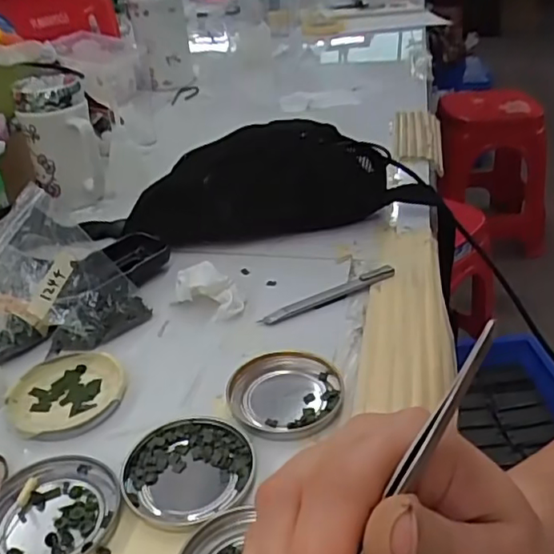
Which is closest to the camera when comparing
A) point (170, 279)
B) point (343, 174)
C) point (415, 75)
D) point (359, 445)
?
point (359, 445)

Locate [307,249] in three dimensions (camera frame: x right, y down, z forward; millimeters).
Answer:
(30, -28, 594)

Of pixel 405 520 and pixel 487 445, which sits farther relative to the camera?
pixel 487 445

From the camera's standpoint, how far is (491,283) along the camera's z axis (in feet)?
4.422

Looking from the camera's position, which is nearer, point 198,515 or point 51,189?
point 198,515

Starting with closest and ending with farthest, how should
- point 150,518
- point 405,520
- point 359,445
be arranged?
point 405,520 < point 359,445 < point 150,518

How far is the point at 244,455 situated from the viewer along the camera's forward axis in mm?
371

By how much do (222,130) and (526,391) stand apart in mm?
783

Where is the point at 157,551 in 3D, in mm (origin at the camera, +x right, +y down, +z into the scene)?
(-65, 149, 321)

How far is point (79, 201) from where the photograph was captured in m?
0.703

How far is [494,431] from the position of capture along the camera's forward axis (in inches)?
41.06

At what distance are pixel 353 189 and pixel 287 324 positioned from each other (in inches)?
7.88

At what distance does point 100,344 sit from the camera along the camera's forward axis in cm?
47.5

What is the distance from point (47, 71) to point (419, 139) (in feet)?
1.597

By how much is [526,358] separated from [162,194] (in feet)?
2.767

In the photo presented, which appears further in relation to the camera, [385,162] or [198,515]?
[385,162]

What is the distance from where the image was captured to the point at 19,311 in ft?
1.584

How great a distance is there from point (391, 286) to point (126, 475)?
268 millimetres

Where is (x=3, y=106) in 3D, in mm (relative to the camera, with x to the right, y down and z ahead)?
(-302, -188, 654)

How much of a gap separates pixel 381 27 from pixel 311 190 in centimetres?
138.4

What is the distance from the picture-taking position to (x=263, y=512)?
0.165 meters

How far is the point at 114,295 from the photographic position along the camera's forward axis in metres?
0.490

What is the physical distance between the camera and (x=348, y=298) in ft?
1.671
